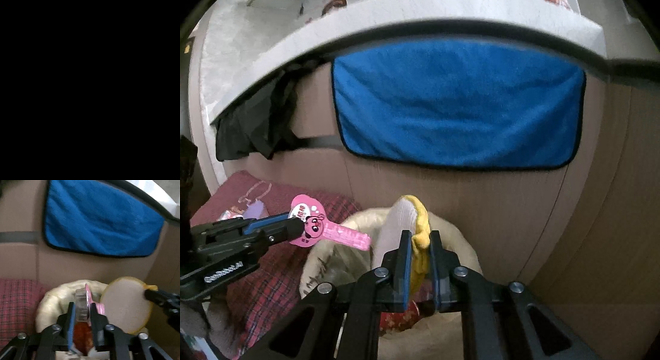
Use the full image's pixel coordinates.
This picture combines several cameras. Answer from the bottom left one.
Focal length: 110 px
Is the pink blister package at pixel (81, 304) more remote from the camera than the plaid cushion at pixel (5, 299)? no
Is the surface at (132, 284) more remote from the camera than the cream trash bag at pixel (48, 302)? no
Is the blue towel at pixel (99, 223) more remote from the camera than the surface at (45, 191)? yes
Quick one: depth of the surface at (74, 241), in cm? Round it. I'd estimate 23 centimeters.
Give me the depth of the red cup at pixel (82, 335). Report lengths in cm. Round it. Around 22 centimeters.
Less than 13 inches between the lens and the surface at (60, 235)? yes
